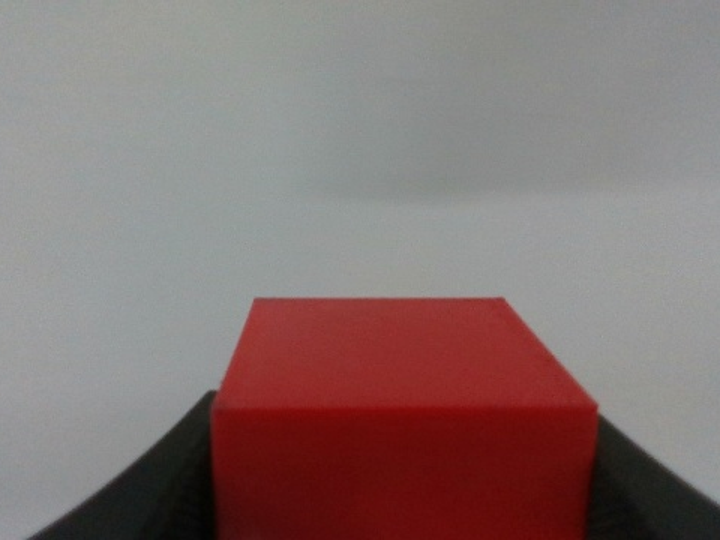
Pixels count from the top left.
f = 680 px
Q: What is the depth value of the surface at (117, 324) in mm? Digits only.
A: 219
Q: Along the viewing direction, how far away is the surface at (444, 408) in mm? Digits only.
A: 98
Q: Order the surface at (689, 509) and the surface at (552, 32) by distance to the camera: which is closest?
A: surface at (689, 509)
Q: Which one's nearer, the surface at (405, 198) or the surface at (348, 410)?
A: surface at (348, 410)
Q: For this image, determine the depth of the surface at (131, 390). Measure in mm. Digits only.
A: 221
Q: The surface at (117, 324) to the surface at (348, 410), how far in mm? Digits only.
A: 145
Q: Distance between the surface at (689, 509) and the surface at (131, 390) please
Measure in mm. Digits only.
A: 181
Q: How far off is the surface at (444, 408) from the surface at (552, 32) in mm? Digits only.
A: 153
